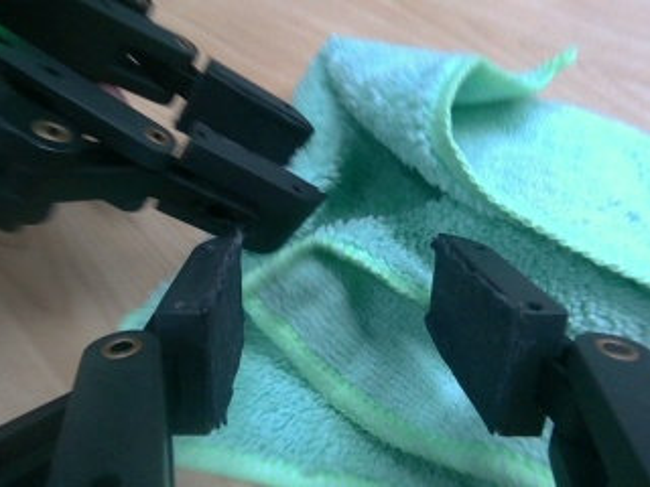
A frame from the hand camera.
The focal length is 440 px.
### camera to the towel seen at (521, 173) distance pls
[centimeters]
15.9 centimeters.

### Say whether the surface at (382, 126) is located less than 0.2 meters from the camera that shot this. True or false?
True.

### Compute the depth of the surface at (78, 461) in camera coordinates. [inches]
1.8 inches.

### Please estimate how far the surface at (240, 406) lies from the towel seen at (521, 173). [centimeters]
12.2 centimeters.

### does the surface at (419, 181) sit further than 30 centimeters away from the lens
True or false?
False.

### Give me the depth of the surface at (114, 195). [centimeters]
9.3 centimeters.

